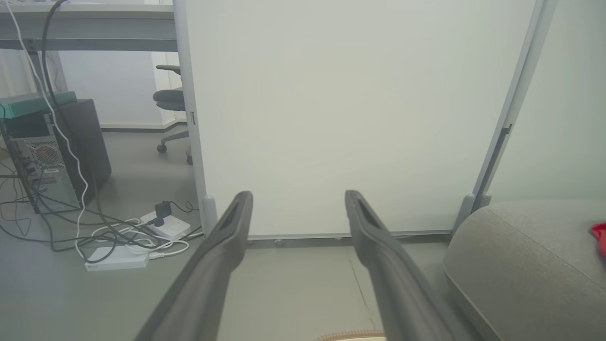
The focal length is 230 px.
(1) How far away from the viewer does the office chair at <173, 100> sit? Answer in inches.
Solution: 65.0 inches
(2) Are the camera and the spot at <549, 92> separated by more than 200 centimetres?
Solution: no
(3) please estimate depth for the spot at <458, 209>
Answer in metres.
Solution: 0.893 metres
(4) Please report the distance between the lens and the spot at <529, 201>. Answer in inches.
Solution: 22.9 inches
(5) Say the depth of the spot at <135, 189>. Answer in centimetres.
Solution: 128.5 centimetres
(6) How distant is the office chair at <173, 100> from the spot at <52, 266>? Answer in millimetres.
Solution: 1275 millimetres
